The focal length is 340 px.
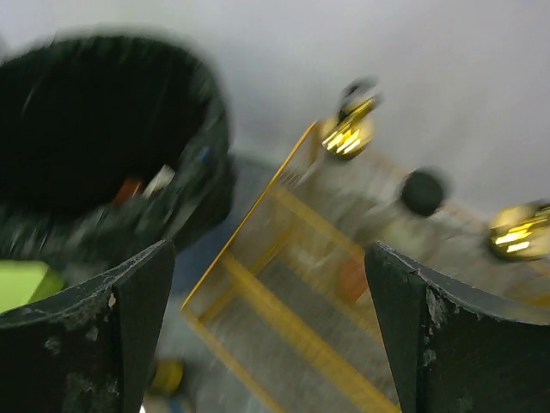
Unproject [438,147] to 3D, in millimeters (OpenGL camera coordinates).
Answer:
(229, 82, -462)

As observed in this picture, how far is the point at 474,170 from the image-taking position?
0.469 m

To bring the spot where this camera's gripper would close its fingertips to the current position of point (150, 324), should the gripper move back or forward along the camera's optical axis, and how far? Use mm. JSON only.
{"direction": "back", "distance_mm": 29}

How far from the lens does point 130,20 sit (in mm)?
489

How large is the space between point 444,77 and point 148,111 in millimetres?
355

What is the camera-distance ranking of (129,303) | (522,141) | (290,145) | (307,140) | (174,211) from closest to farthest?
(129,303), (174,211), (307,140), (522,141), (290,145)

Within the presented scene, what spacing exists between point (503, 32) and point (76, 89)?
45.4 cm

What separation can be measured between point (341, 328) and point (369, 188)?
0.841 feet

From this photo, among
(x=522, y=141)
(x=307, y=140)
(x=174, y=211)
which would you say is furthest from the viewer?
(x=522, y=141)

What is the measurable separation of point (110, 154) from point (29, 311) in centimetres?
44.0

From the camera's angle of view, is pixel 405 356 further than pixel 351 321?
No

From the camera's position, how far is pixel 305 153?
37.1 cm

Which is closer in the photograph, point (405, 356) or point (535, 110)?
point (405, 356)

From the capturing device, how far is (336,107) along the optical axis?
1.553 ft

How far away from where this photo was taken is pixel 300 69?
445 millimetres

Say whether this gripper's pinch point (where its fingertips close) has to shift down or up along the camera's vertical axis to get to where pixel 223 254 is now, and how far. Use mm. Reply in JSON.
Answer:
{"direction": "down", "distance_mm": 33}

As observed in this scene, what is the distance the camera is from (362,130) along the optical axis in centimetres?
24.7

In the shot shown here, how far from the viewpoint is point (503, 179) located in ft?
1.517

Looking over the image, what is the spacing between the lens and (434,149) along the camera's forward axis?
1.529 feet

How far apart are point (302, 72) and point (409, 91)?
0.455 ft

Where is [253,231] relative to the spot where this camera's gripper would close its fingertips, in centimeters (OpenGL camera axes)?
(-2.2, -1.0, -24.5)

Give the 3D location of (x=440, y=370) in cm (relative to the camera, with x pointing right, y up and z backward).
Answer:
(4.2, -4.1, -8.4)

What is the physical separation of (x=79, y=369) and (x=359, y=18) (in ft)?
1.300

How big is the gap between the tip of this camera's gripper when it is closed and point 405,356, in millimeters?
68

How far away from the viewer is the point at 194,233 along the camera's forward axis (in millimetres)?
308

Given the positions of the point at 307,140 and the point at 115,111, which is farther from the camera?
the point at 115,111

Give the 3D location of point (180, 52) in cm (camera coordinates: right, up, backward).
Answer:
(-9.6, 15.9, -34.4)
